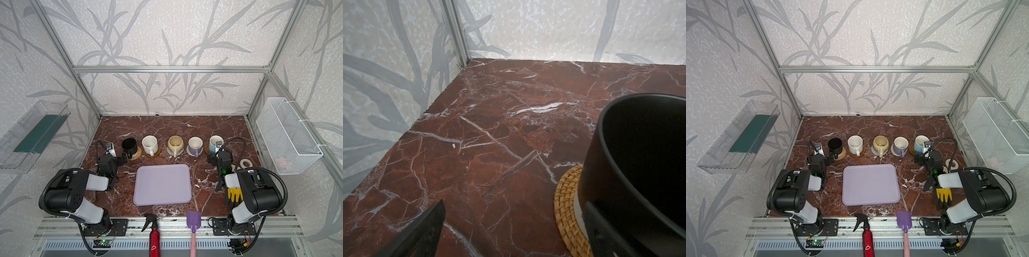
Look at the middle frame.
The camera is separated from the spot at (469, 142) by 0.22 metres.
By my estimate, the black cup @ (654, 166) is 0.12 metres from the camera.
Along the camera's viewing axis, the spot at (517, 59) is 0.40 metres out.
